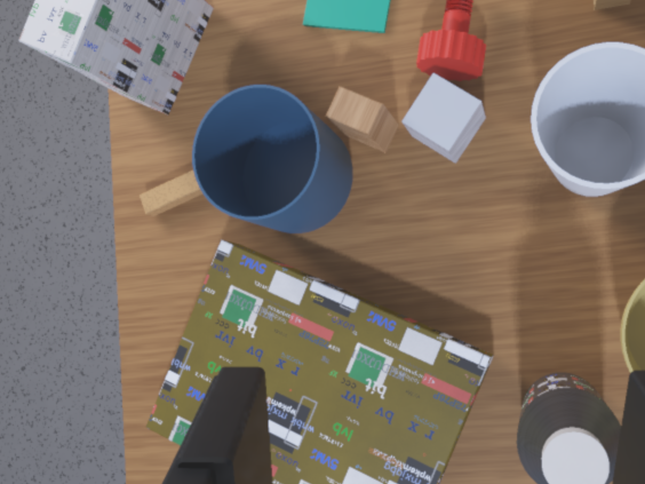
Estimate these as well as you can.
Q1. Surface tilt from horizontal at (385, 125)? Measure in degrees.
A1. 90 degrees

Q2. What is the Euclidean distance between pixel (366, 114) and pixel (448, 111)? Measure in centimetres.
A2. 5.7 centimetres

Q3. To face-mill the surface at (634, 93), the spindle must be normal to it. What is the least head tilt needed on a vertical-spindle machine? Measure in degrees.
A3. 82 degrees

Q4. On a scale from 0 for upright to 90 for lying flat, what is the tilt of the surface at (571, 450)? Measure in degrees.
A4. 90 degrees

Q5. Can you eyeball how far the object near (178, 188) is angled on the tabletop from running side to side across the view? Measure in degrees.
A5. 21 degrees

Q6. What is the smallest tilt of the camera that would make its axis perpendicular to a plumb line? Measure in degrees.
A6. 71 degrees

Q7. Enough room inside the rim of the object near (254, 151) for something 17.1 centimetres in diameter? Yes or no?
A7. No

